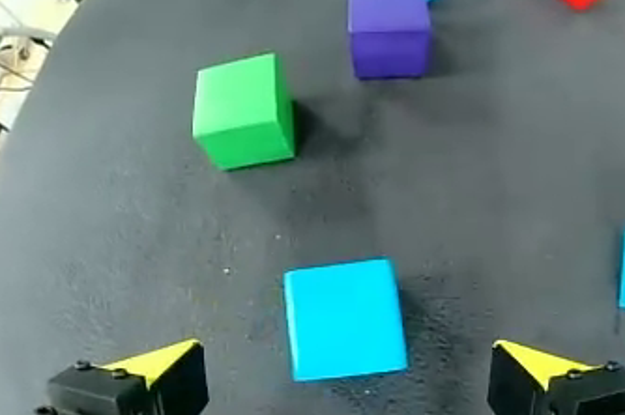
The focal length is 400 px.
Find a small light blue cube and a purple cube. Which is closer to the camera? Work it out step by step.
Small light blue cube: pixel (343, 307), depth ≈ 9.9 cm
Purple cube: pixel (390, 27), depth ≈ 13.3 cm
Depths: 9.9 < 13.3
Answer: small light blue cube
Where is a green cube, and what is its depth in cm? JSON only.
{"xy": [244, 128], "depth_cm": 12.4}
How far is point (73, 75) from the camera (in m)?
0.18
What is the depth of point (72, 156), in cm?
16.0
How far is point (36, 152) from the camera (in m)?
0.16
